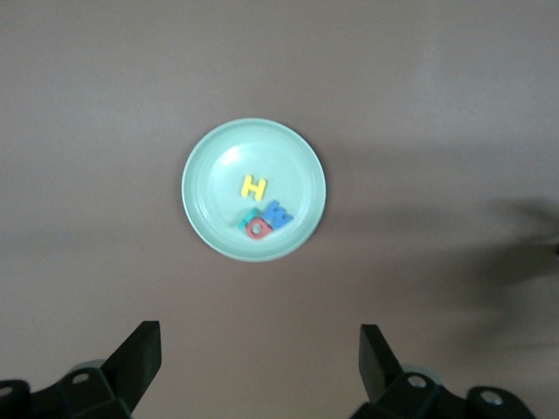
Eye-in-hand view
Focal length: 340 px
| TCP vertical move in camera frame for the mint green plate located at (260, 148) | up |
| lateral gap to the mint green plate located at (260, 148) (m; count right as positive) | -0.021 |
